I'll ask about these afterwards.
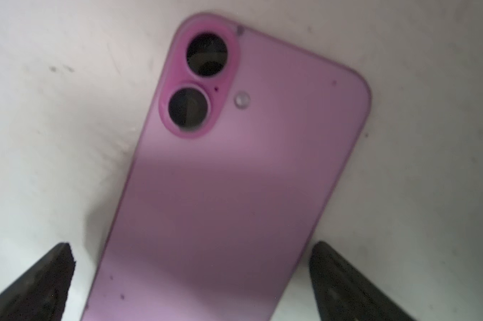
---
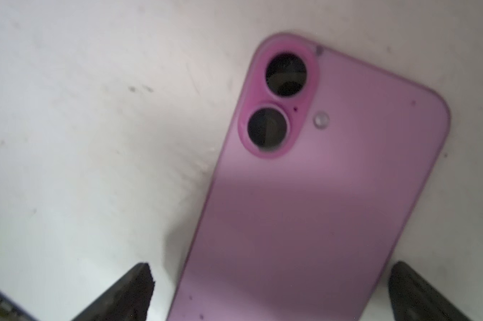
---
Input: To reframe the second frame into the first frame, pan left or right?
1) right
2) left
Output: 1
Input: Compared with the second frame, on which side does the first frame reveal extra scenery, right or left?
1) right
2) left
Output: 1
